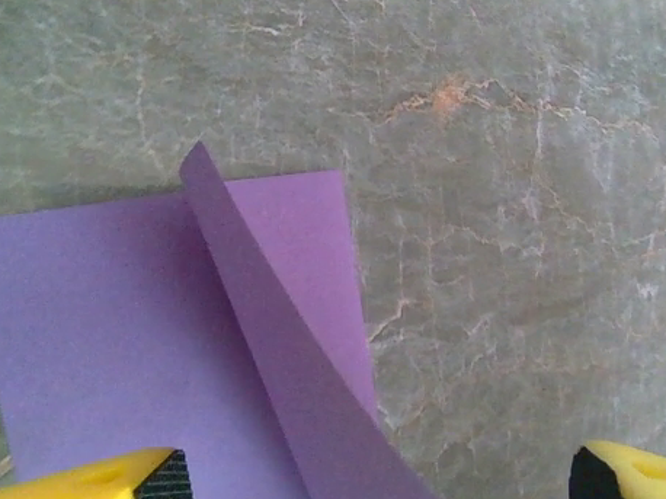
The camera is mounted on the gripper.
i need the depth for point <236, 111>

about 14.5 cm

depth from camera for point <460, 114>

about 20.2 cm

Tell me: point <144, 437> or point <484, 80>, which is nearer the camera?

point <144, 437>

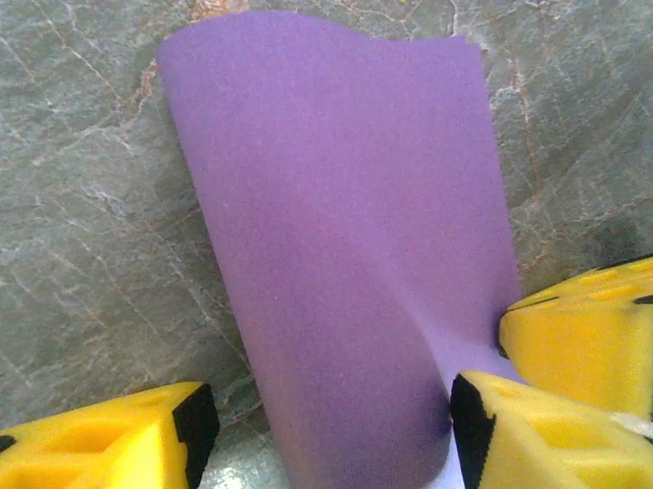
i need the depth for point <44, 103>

about 8.0 cm

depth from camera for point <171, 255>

about 8.9 cm

